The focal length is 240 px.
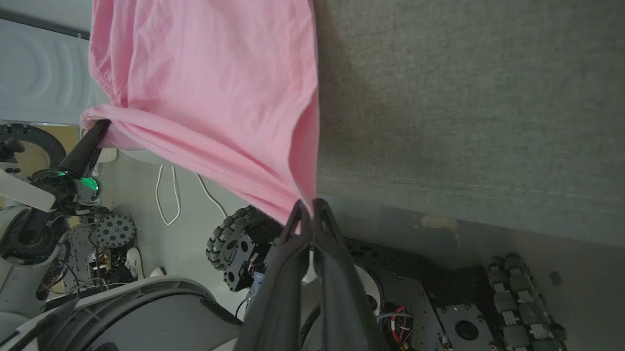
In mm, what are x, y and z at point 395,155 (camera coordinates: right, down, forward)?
(43, -9, 121)

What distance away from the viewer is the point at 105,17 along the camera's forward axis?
0.869 feet

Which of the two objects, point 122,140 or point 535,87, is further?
point 122,140

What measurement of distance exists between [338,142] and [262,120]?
47 millimetres

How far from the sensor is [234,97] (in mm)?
157

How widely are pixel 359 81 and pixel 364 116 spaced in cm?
1.8

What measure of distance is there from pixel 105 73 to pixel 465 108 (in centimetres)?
35.9

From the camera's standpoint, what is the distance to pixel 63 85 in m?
1.33

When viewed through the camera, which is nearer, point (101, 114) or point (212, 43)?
point (212, 43)

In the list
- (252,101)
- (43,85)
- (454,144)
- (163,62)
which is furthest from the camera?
(43,85)

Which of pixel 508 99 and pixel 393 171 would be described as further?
pixel 393 171

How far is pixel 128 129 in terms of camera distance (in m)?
0.24

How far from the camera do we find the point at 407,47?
10.4 cm

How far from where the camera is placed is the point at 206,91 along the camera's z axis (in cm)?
17.6

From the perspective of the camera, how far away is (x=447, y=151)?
10.7cm

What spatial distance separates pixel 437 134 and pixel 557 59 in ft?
0.15

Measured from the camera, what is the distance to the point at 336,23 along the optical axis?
0.392ft

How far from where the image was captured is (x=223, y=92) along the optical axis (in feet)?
0.54

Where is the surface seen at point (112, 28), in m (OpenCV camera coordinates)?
(-0.218, -0.161, 0.255)

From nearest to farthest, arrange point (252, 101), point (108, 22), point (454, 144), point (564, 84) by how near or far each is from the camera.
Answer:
point (564, 84), point (454, 144), point (252, 101), point (108, 22)

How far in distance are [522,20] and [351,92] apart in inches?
2.77

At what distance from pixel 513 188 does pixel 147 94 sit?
293 mm

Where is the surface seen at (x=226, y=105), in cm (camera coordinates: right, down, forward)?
(-5.7, -4.7, 16.2)
